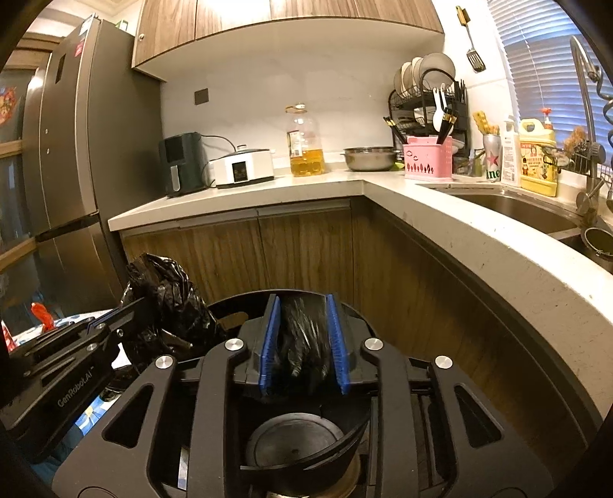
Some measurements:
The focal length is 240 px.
1. Depth ordering question: the point at column 414, row 146 in front of the point at column 348, row 287 relative to the camera? True or false?
true
2. What's the depth to the point at column 260, row 79, in millimetres?
1013 mm
3. What's the distance to the point at column 187, row 234 from the camera position, in millimetres?
736 mm
4. How far does the point at column 345, row 269 lie from the point of view of this shot, in millimetres?
790 mm
5. depth of the point at column 490, row 282
[millimetres]
167 mm
6. What is the depth value of the point at column 290, row 263, in millimetres?
776 mm
